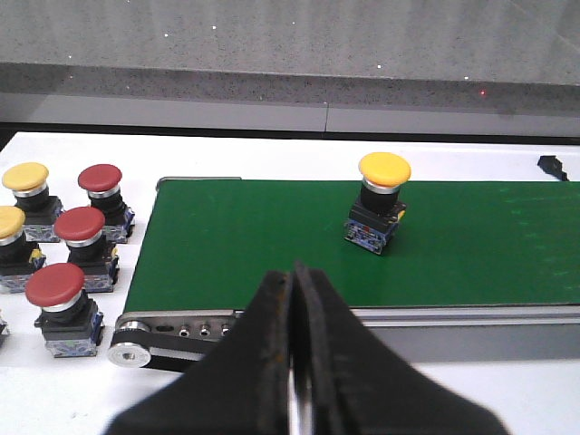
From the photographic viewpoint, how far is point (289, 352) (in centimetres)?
9.5

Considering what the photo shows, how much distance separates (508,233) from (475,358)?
108 mm

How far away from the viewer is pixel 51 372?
0.34 meters

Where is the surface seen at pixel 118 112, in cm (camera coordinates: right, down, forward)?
(-22.7, -11.1, 58.8)

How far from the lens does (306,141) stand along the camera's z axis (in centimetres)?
60.5

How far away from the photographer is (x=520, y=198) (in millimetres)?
420

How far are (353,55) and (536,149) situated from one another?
0.28 meters

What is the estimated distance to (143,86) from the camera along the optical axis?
559 millimetres

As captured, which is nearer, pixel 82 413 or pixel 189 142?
pixel 82 413

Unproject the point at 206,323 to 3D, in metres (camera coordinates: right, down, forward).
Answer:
(-0.058, 0.087, 0.307)

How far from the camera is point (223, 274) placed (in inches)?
13.16

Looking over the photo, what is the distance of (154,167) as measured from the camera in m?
0.55

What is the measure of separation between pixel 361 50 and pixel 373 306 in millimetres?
415

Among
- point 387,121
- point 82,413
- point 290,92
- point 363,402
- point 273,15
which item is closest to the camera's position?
point 363,402

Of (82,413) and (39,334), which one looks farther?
(39,334)

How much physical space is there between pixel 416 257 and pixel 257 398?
0.31 m

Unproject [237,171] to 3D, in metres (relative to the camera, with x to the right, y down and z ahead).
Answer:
(-0.065, -0.031, 0.545)

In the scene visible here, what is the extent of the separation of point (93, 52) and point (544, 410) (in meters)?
0.61

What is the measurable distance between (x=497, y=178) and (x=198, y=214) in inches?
15.03

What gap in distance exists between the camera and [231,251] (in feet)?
1.16

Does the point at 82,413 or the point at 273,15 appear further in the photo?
the point at 273,15

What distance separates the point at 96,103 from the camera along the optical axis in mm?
578

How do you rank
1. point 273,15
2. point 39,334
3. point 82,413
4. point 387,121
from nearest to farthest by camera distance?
1. point 82,413
2. point 39,334
3. point 387,121
4. point 273,15
